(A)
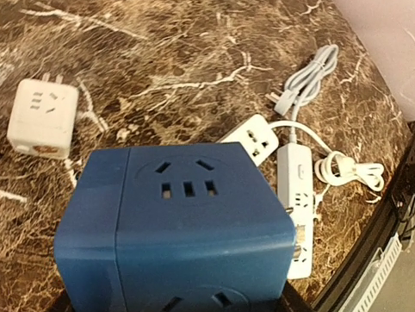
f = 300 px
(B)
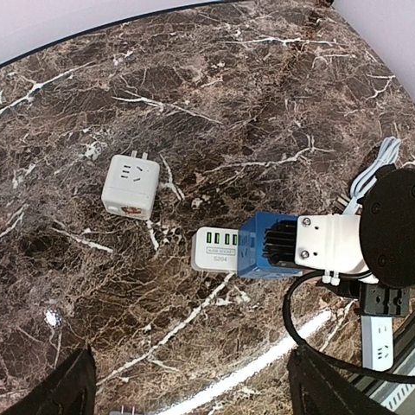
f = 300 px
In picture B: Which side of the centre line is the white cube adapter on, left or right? left
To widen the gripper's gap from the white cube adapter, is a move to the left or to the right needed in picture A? right
